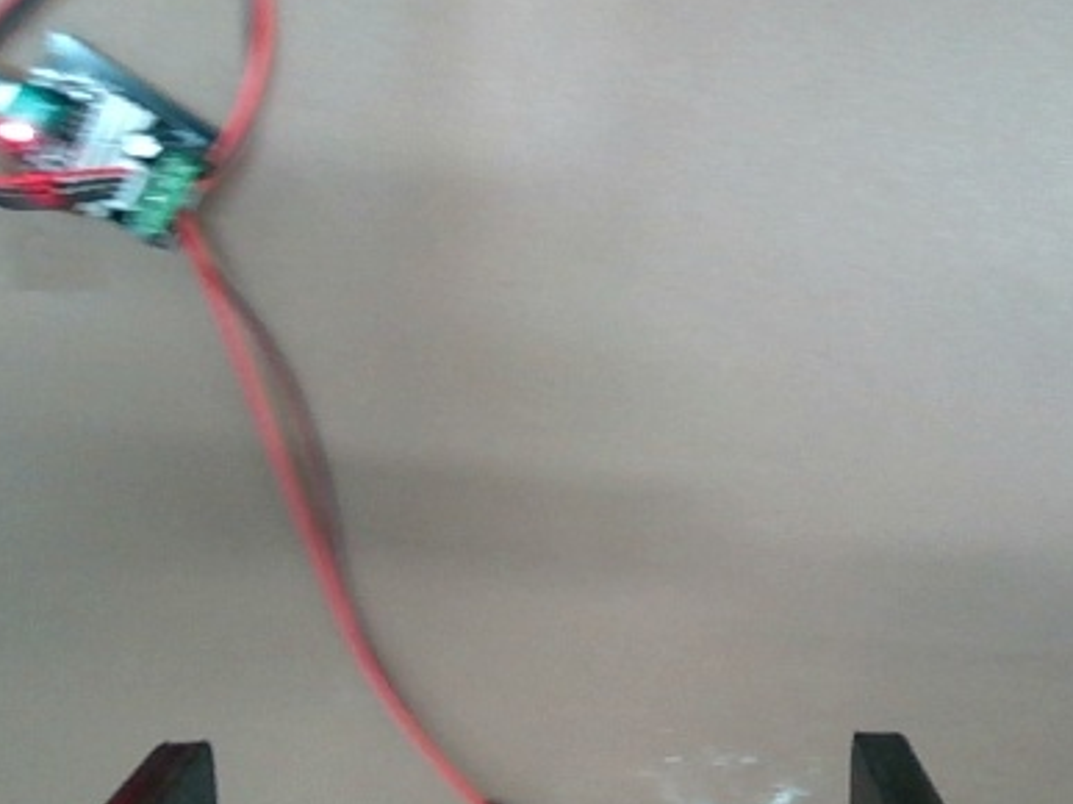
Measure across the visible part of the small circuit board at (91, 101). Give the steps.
True size ≈ 3.2 cm
Edge pixels: (47, 169), (116, 65)
Apparent size = √((116 - 47)² + (169 - 65)²) = 125 px
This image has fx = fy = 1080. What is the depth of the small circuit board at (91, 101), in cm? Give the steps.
Depth = focal length × true size / apparent size = 1080 × 3.2 / 125 = 27.6 cm
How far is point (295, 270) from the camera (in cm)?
28.8
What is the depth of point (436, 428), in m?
0.297
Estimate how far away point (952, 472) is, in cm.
30.2
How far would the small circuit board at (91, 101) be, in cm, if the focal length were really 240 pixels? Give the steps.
Depth = focal length × true size / apparent size = 240 × 3.2 / 125 = 6.1 cm
